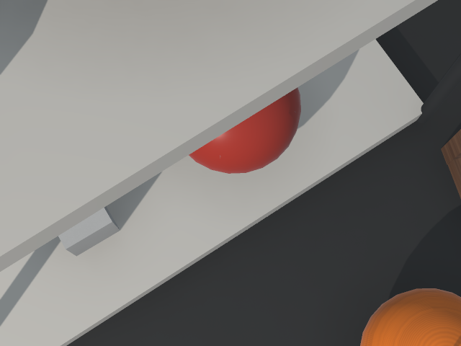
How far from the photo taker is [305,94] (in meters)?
0.507

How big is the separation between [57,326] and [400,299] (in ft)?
0.704

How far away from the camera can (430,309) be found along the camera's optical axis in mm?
421

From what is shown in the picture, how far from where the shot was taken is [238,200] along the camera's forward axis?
489 mm

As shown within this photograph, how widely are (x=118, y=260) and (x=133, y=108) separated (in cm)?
25.6

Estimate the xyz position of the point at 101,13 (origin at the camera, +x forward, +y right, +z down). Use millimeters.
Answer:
(248, -43, -53)

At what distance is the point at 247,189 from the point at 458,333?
0.160 m

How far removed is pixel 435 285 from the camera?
49.2 centimetres

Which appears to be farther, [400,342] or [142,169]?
[400,342]

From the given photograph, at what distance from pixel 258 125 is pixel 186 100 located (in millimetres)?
190

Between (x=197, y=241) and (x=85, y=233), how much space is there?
7.4 cm

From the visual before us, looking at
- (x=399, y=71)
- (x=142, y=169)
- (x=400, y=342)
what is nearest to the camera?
(x=142, y=169)

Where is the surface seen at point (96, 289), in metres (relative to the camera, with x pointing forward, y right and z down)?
(0.476, -0.086, 0.075)

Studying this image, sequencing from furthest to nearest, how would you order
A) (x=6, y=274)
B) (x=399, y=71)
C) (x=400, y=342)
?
1. (x=399, y=71)
2. (x=6, y=274)
3. (x=400, y=342)

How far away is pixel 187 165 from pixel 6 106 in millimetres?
259

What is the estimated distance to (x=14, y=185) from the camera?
0.234 m

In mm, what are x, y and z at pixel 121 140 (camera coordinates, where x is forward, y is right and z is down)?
(238, -35, -11)

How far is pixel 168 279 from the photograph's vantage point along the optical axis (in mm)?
489

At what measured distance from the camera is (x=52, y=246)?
483 mm

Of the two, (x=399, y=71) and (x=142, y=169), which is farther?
(x=399, y=71)

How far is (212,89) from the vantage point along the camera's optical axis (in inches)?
9.51

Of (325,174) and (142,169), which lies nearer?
(142,169)

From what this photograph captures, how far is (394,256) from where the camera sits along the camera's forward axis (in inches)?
19.54
